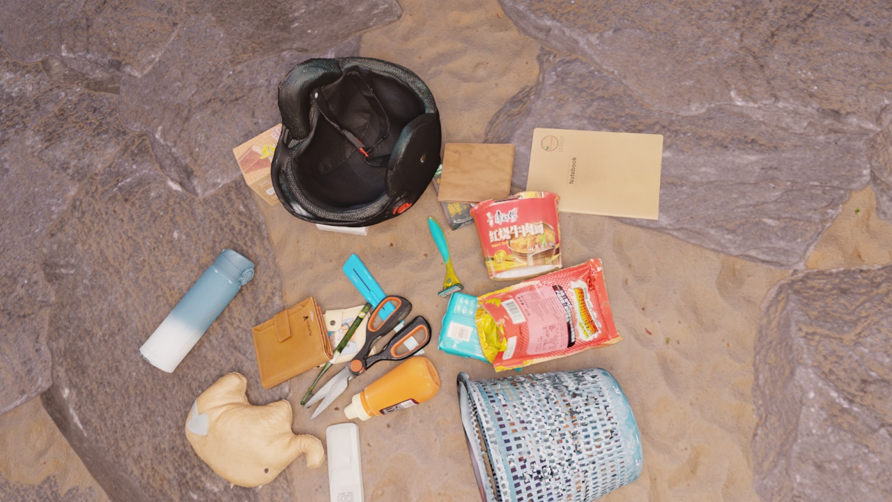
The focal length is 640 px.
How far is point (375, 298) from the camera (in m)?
1.01
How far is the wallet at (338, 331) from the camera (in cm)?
101.1
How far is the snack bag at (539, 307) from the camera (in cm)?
90.9
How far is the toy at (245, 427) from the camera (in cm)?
95.2
